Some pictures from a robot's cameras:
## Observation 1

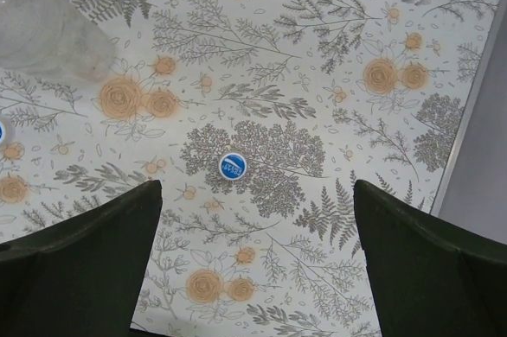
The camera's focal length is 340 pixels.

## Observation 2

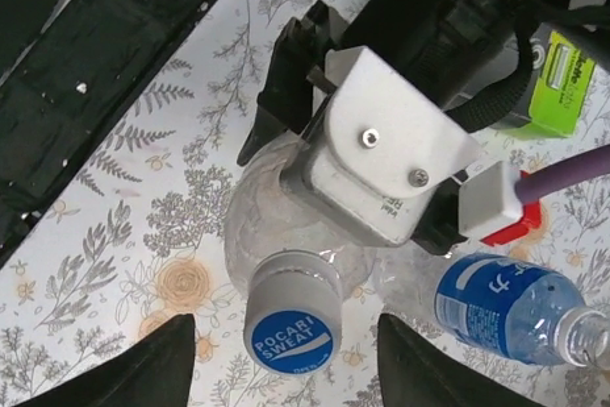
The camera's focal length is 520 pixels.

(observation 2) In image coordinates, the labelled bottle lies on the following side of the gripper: right.
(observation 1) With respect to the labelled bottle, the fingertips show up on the right side of the frame.
